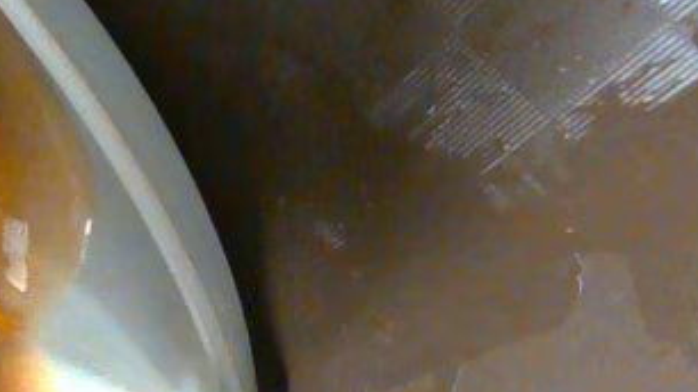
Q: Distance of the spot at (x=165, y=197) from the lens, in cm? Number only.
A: 7.9
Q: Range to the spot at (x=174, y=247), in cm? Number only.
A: 8.2
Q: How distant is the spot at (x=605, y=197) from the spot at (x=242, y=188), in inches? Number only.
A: 1.5
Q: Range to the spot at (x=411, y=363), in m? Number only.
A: 0.090
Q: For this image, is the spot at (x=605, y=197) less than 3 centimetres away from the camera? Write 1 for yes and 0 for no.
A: 0
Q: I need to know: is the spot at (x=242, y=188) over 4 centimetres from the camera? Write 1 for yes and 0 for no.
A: 1
